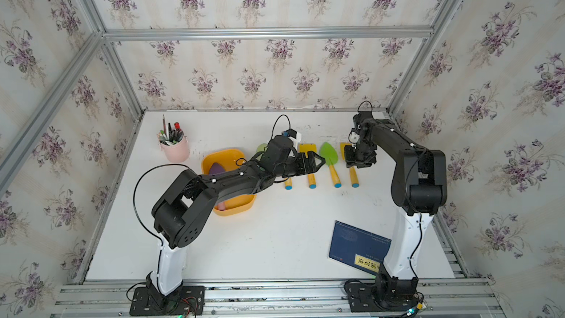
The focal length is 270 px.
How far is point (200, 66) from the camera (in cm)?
109.8
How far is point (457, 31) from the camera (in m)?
0.900
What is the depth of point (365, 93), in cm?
122.8
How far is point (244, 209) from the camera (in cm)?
89.2
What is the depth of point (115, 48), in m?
1.011
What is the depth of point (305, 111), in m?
1.260
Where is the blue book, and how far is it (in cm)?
(365, 250), 83.6 cm
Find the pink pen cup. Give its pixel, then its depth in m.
(172, 142), 0.958 m
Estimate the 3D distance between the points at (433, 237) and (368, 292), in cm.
31.3
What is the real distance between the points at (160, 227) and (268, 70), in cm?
77.9
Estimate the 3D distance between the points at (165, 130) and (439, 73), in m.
1.045
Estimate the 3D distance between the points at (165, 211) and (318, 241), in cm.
53.7
